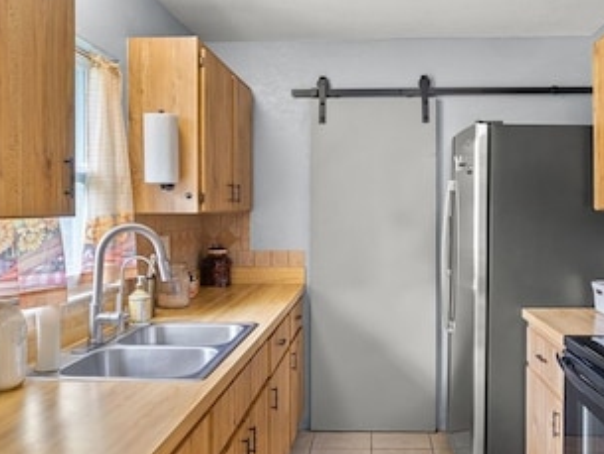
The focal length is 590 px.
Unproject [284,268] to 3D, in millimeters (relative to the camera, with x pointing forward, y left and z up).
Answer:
(3794, 99, -260)

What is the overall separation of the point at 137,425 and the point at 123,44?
6.27 ft

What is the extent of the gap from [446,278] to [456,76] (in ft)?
4.18

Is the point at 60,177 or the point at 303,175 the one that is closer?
the point at 60,177

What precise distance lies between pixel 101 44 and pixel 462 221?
1.86 meters

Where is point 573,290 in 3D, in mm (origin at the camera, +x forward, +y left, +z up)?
(2674, -1281, -297)

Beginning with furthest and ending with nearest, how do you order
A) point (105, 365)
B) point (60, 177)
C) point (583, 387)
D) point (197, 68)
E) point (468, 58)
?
point (468, 58) → point (197, 68) → point (105, 365) → point (583, 387) → point (60, 177)

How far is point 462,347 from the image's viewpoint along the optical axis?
305cm

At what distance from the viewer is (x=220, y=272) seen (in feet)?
12.0

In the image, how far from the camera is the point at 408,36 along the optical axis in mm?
3607

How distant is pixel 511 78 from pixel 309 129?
52.0 inches

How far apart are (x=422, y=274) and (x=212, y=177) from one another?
152cm

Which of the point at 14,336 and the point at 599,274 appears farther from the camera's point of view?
the point at 599,274

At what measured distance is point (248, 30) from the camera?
11.7 feet

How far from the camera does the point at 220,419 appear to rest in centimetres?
172

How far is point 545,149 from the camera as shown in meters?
2.66

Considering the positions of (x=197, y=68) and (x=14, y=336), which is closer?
(x=14, y=336)

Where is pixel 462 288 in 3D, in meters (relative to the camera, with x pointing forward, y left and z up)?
(3.03, -0.85, -0.32)

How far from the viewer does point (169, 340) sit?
2.51m

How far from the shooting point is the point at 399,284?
366 centimetres

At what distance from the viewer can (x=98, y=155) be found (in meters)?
2.48

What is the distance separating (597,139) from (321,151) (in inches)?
65.9

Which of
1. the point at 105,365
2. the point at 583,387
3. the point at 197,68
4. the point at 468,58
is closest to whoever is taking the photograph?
the point at 583,387
